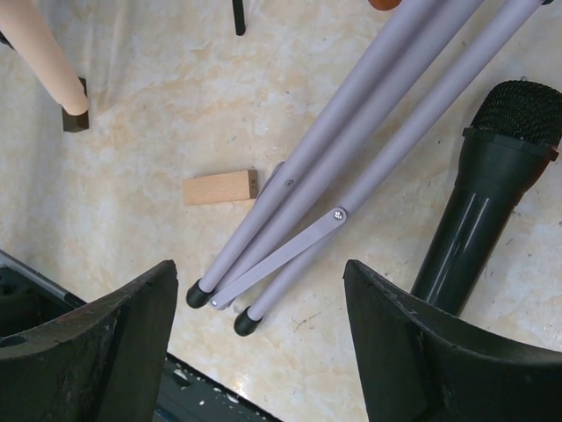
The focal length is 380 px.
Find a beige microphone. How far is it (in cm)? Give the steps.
Pixel: (61, 78)
Edges: (27, 61), (54, 40)
Apparent span = √((54 - 27)² + (61 - 40)²) = 34 px
True span ≈ 2.9 cm
Distance from the camera = focal length · true span / apparent span = 380 · 2.9 / 34 = 32.4 cm
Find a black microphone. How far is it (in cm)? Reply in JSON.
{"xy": [512, 135], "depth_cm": 20.0}
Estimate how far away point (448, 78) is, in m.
0.191
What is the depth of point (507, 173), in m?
0.204
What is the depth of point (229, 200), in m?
0.336
